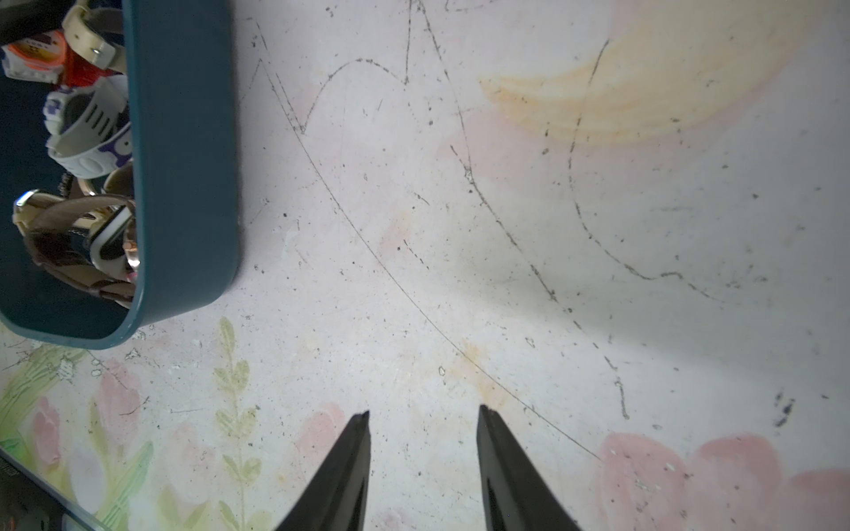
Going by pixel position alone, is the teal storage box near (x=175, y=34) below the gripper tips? no
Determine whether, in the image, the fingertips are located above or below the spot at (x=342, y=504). above
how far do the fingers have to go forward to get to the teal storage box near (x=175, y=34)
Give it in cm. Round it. 12
